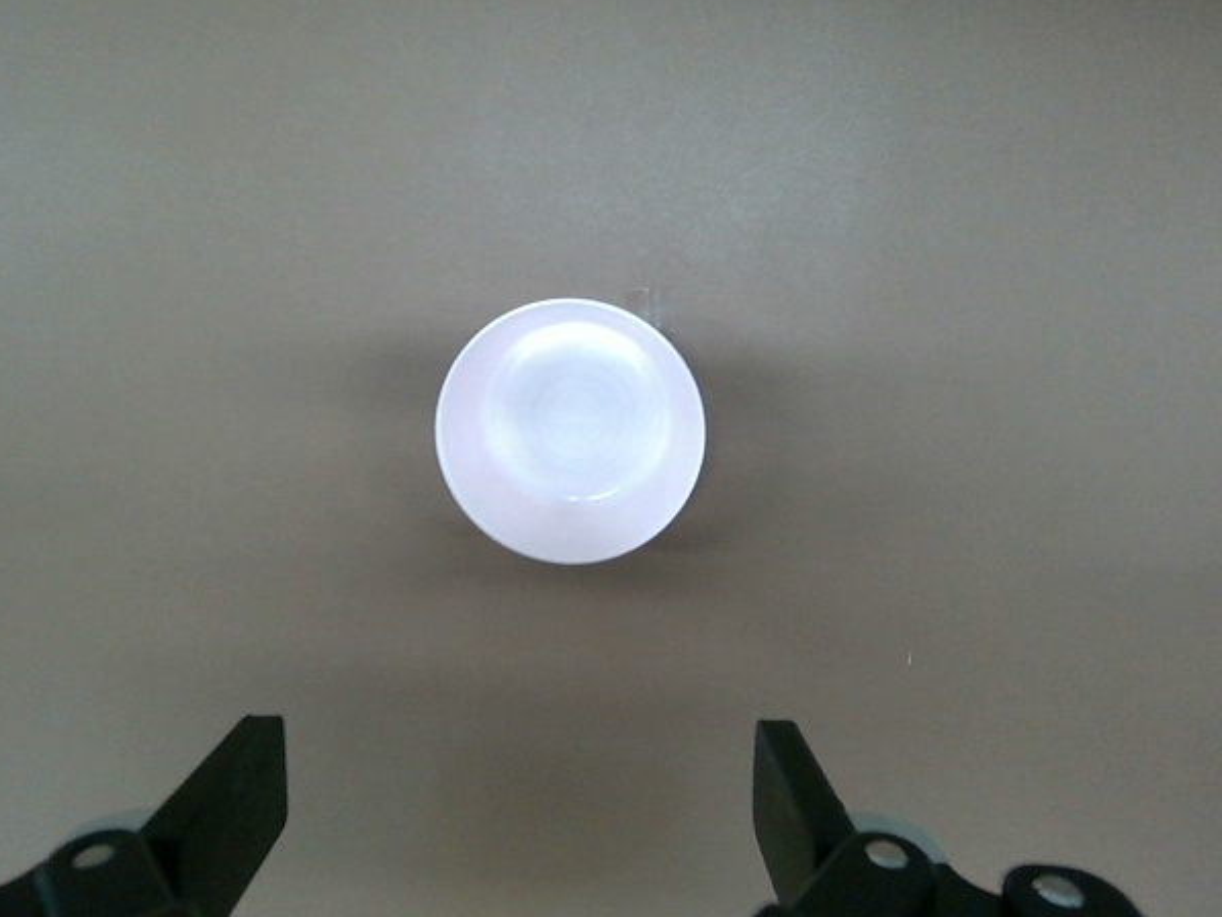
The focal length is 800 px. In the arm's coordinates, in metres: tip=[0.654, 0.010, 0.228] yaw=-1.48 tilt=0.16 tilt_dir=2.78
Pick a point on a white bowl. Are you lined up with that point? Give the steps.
White bowl: pixel (570, 414)
Where the gripper would land: (585, 451)
Gap right in the picture ≈ -0.007 m
Gap up in the picture ≈ 0.018 m
Picture right, in the arm's axes = (cos(yaw), sin(yaw)) = (cos(-1.48), sin(-1.48)) = (0.091, -0.996)
Picture up, in the arm's axes = (-sin(yaw), cos(yaw)) = (0.996, 0.091)
Move = gap right · picture right + gap up · picture up = -0.007 · (0.091, -0.996) + 0.018 · (0.996, 0.091) = (0.017, 0.009) m
New position = tip + move = (0.654, 0.010) + (0.017, 0.009) = (0.671, 0.019) m
Length of the move = √(0.017² + 0.009²) = 0.019 m
Lined up (within 0.02 m)? 0.019 < 0.02, so yes
